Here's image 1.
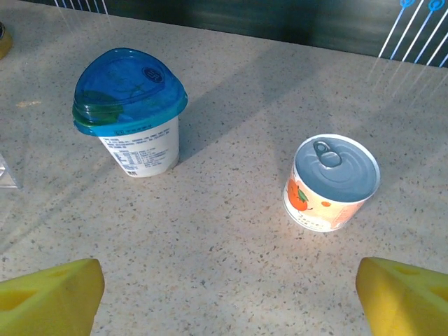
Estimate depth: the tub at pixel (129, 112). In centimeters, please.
22.1 centimetres
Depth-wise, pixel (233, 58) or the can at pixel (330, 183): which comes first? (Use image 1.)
the can at pixel (330, 183)
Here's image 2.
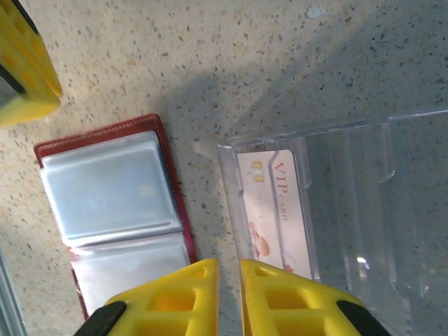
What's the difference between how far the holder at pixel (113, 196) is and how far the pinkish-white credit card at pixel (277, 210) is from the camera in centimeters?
4.2 centimetres
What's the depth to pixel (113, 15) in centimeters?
18.1 centimetres
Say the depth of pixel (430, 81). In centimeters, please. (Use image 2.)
15.2 centimetres
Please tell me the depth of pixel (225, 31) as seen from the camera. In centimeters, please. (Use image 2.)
16.9 centimetres
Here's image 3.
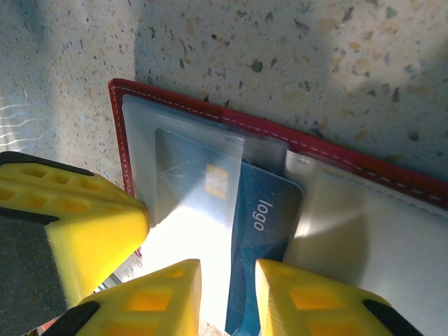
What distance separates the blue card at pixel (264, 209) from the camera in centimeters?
8.0 centimetres
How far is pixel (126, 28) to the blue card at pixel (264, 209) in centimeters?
8.8 centimetres
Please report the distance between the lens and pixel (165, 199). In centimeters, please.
11.2 centimetres
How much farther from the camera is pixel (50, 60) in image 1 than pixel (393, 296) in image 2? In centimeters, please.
26.2 centimetres
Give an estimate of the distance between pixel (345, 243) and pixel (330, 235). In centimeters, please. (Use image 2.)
1.1 centimetres
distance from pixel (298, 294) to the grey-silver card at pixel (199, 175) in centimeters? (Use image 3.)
4.7 centimetres
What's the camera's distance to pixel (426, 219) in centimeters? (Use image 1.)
27.8 centimetres
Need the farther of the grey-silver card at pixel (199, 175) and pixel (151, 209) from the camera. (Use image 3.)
pixel (151, 209)
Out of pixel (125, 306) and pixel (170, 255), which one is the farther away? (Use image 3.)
pixel (170, 255)
